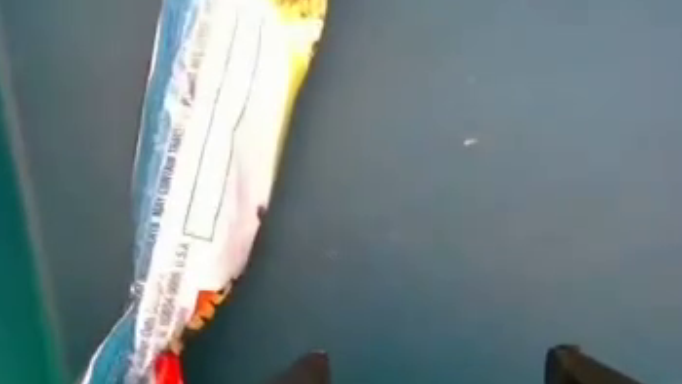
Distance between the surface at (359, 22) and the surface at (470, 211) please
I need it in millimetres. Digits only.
53
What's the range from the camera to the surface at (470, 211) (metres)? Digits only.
0.155
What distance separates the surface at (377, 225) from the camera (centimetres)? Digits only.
15.3
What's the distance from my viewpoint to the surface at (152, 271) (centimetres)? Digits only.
11.9
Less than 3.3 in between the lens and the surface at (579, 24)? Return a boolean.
False
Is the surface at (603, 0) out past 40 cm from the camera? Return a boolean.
False
